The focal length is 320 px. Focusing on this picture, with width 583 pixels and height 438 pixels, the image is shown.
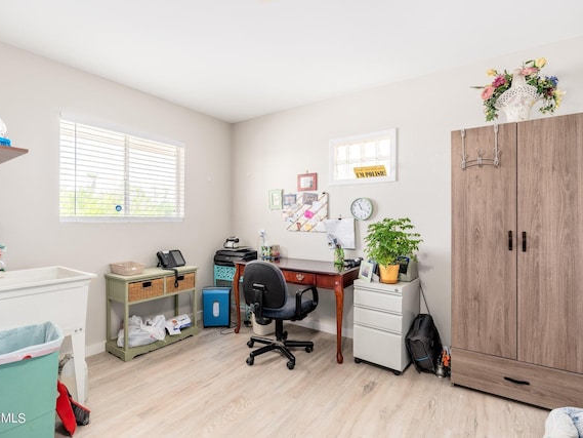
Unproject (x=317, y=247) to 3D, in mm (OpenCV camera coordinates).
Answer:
(292, 332, 3686)

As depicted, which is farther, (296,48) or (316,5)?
(296,48)

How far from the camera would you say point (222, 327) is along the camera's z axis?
3.67 meters

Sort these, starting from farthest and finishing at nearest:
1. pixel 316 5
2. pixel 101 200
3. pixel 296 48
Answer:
pixel 101 200 → pixel 296 48 → pixel 316 5

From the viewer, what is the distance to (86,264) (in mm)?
2857

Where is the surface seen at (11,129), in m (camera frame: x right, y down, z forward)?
(-2.18, -0.70, 2.39)

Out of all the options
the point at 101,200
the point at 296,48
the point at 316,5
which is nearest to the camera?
the point at 316,5

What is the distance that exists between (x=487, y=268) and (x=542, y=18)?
1732mm

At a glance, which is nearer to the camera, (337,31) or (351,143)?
(337,31)

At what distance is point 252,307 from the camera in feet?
8.97

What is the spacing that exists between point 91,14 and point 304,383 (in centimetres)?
303

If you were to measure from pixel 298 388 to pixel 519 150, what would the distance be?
2328 millimetres

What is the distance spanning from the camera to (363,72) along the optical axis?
9.70 feet

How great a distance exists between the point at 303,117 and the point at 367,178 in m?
1.11

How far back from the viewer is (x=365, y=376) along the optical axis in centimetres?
261

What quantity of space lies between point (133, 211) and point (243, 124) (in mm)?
1901

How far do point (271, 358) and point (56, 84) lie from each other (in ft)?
10.0

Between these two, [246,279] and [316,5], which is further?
[246,279]

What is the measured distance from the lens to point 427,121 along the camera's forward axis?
3038 mm

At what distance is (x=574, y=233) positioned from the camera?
2097 millimetres

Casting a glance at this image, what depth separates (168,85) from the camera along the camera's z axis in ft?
10.3

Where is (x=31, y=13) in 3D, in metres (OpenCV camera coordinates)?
(-1.73, -1.36, 2.03)

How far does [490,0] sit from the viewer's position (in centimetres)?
200
